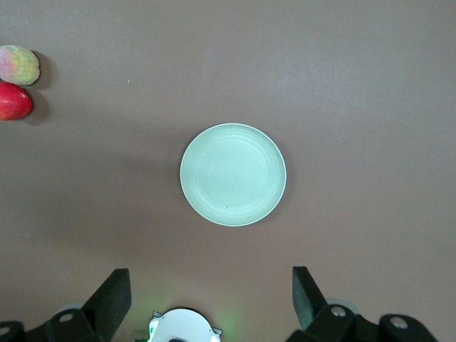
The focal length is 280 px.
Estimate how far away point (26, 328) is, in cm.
77.1
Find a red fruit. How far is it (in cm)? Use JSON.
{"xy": [15, 99], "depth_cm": 55.9}
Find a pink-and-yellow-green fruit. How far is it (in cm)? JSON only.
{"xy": [19, 65], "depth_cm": 54.3}
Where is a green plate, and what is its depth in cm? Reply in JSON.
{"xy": [233, 171], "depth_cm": 60.1}
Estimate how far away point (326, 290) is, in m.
0.653
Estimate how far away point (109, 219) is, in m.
0.666
